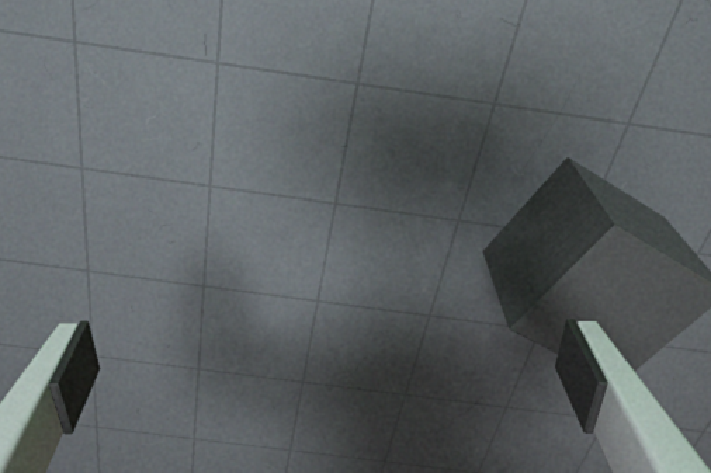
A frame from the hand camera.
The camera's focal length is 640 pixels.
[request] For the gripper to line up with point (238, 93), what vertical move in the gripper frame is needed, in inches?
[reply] 0.4 in up.
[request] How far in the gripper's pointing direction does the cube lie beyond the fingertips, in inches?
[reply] About 2.9 in.
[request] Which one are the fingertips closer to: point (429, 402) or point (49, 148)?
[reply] Point (49, 148).
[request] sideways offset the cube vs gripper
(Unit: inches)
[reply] 3.6 in right.
